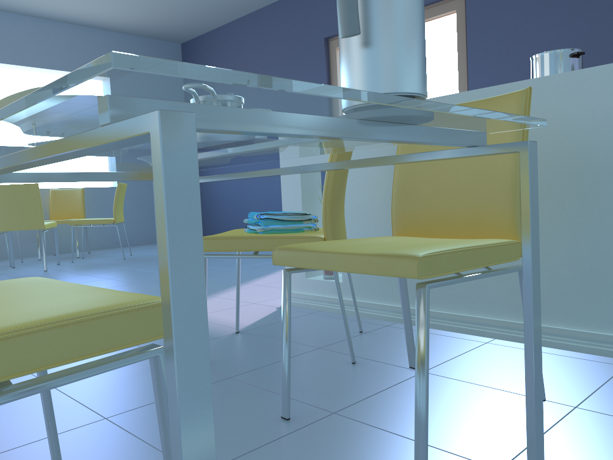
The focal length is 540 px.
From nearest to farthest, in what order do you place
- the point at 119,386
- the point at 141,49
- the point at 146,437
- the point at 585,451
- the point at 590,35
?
the point at 585,451 → the point at 146,437 → the point at 119,386 → the point at 590,35 → the point at 141,49

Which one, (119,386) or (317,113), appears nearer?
(317,113)

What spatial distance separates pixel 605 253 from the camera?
1.50m

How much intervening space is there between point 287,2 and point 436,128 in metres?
5.12

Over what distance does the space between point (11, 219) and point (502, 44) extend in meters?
3.95

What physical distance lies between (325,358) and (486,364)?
46cm

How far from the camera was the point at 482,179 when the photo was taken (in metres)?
1.22

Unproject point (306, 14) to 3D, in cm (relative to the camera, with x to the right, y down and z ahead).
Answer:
(0, -210, 527)

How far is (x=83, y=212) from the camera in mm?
5670

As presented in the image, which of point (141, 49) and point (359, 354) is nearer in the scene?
point (359, 354)

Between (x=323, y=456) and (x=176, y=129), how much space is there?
79cm

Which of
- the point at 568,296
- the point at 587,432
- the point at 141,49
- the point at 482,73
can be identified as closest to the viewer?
the point at 587,432

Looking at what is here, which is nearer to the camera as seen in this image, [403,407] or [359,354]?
[403,407]

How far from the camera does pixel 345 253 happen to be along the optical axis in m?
1.01

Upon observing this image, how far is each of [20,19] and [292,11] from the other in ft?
9.19

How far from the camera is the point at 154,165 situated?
0.41m

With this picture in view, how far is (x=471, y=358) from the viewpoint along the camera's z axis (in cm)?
155

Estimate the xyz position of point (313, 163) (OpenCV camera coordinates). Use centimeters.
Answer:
(3, -28, 228)

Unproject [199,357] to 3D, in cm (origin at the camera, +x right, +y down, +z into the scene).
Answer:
(-8, 10, 42)

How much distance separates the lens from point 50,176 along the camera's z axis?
1.36m

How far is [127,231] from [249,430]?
18.5ft

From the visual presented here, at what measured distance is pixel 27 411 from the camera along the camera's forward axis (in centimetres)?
131

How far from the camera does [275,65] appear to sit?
18.5ft
